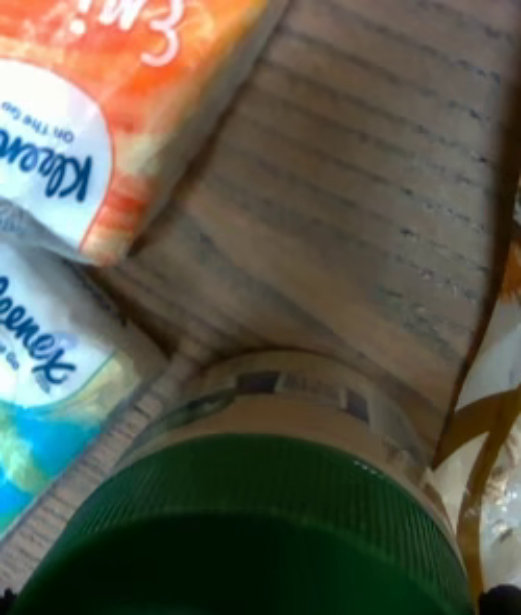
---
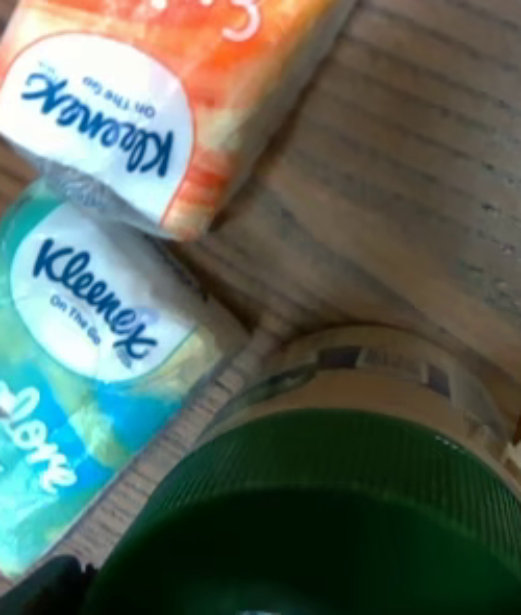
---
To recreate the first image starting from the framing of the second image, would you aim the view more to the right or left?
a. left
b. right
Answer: b.
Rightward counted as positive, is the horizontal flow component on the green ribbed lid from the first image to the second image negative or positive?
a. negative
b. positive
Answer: b.
